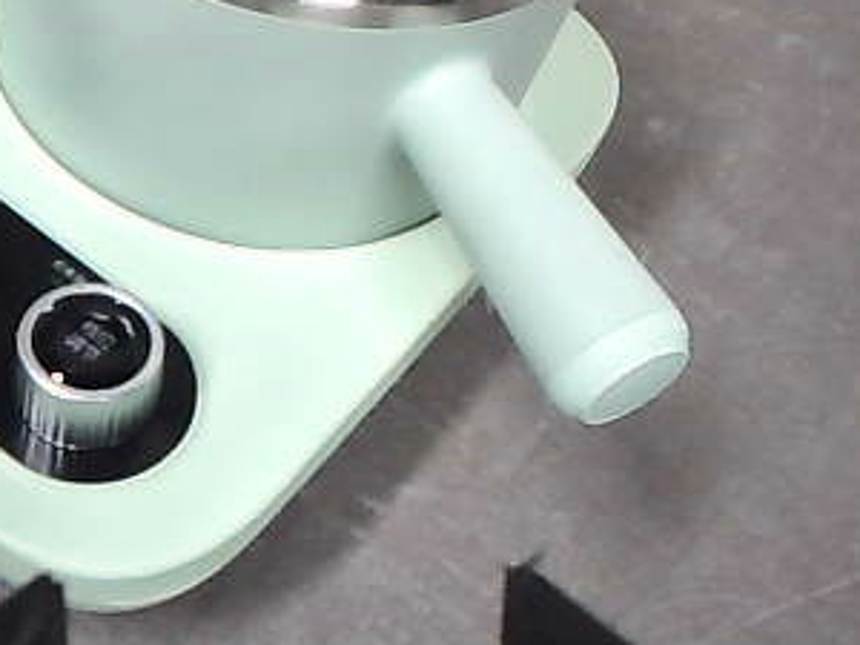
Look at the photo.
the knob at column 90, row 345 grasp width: 3.1 cm
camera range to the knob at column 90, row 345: 28.7 cm
